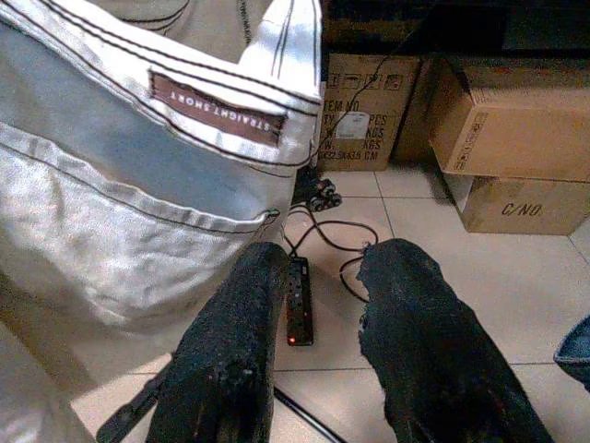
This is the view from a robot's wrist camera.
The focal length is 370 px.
Input: Is the spot at pixel (421, 330) or is the power strip at (297, 304) the farther one from the camera?
Output: the power strip at (297, 304)
Input: the depth at the spot at pixel (360, 98)?
Output: approx. 107cm
Input: Find which of the spot at pixel (454, 53) and the spot at pixel (239, 335) lies farther from the camera.
Output: the spot at pixel (454, 53)
Input: Out of the spot at pixel (113, 420) and the spot at pixel (473, 127), which one is the farther away?
Output: the spot at pixel (473, 127)
